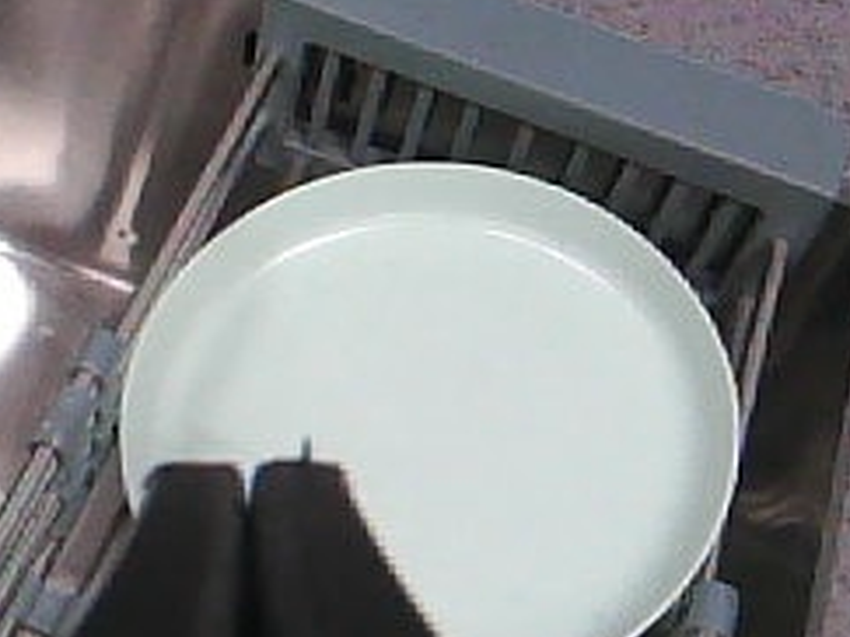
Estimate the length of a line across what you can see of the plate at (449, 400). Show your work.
Actual span ≈ 17.9 cm
Opposite edges: (191, 263), (713, 542)
Apparent span = sqrt((713 - 191)^2 + (542 - 263)^2) = 592 px
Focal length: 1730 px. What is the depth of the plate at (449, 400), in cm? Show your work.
Distance = focal length * actual span / apparent span = 1730 * 17.9 / 592 = 52.3 cm
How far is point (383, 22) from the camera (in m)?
0.57
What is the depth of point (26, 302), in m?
0.72
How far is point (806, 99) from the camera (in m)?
0.56
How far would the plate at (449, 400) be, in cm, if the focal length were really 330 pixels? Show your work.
Distance = focal length * actual span / apparent span = 330 * 17.9 / 592 = 10.0 cm
